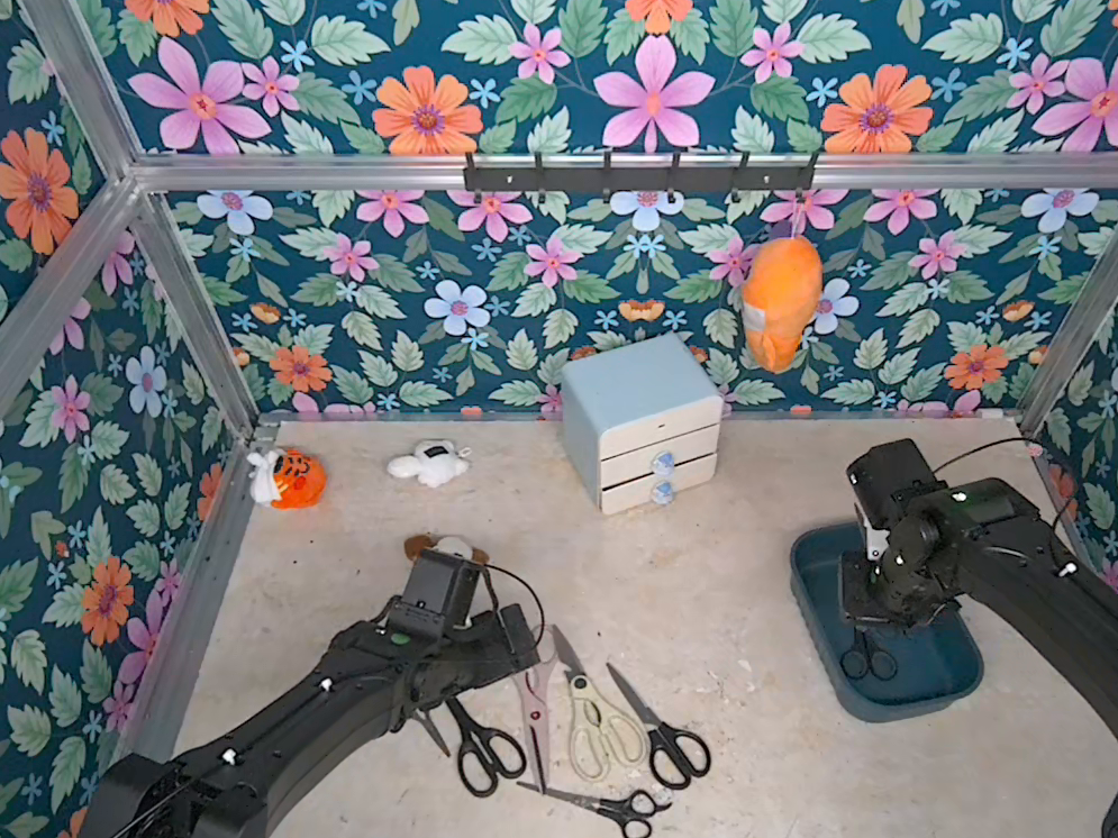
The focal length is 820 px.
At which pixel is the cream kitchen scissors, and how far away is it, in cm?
(600, 729), 91.6 cm
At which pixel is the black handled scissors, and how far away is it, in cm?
(678, 757), 90.2 cm
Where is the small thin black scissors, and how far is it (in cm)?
(634, 812), 86.1 cm
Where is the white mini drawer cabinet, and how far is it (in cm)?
(642, 419), 101.0 cm
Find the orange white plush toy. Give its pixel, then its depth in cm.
(285, 479), 108.5 cm
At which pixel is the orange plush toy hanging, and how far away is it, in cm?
(784, 289), 98.3 cm
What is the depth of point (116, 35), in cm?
84.9
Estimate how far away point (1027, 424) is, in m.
1.25
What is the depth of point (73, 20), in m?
0.83
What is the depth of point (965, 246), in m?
1.06
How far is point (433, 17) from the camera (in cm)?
83.2
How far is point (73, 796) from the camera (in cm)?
88.8
